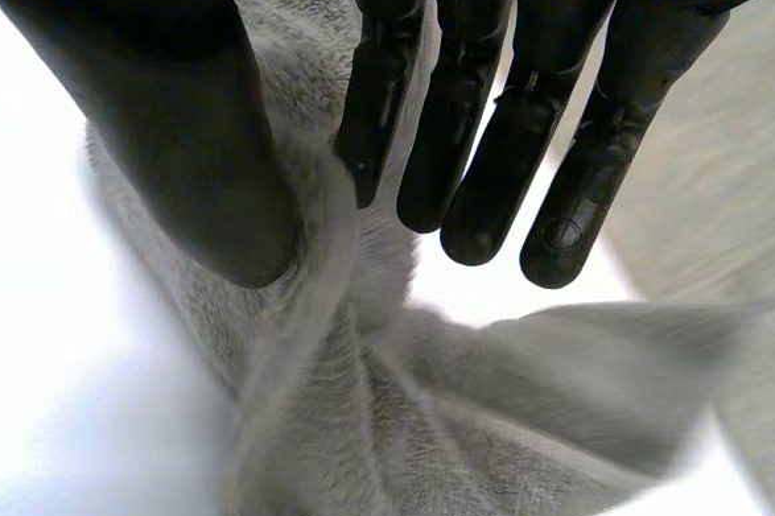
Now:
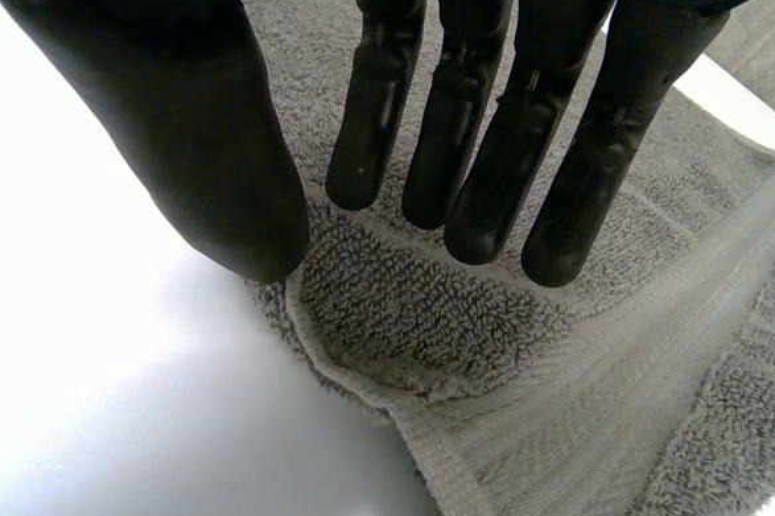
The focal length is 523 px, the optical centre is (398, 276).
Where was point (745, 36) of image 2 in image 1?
[664, 287]
